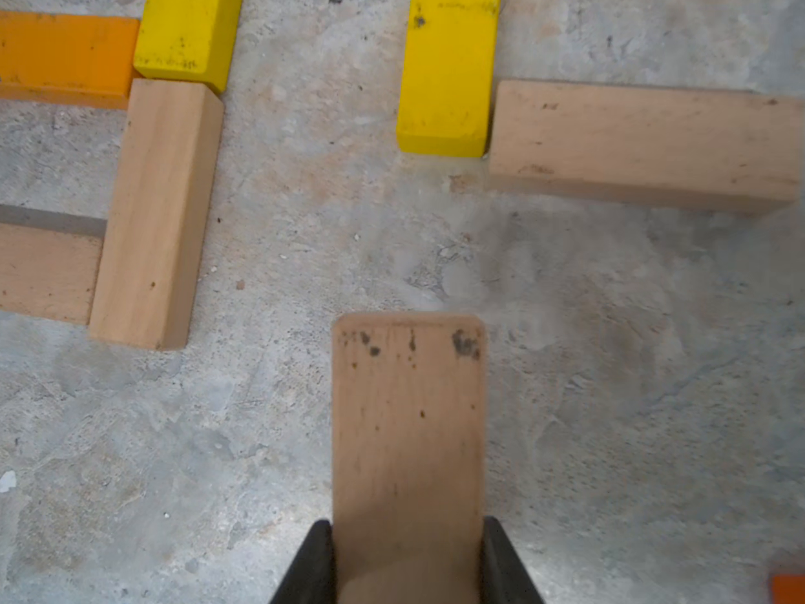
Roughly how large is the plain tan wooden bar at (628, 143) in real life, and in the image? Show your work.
True size ≈ 9.1 cm
Edges: (492, 133), (802, 157)
Size in pixels = √((802 − 492)² + (157 − 133)²) = 311 px
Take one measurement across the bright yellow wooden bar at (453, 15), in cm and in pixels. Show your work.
True size ≈ 2.9 cm
Edges: (410, 11), (497, 19)
Size in pixels = √((497 − 410)² + (19 − 11)²) = 87 px
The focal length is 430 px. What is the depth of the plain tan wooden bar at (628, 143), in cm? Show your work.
Distance = focal length × true size / size in pixels = 430 × 9.1 / 311 = 12.6 cm
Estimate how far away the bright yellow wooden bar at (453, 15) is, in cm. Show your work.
Distance = focal length × true size / size in pixels = 430 × 2.9 / 87 = 14.3 cm
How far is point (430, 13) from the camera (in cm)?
14.6
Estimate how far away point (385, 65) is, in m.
0.163
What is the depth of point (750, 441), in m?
0.138
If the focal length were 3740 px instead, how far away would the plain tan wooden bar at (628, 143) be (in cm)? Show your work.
Distance = focal length × true size / size in pixels = 3740 × 9.1 / 311 = 109.4 cm
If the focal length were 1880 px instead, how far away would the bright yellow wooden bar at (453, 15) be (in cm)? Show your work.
Distance = focal length × true size / size in pixels = 1880 × 2.9 / 87 = 62.7 cm
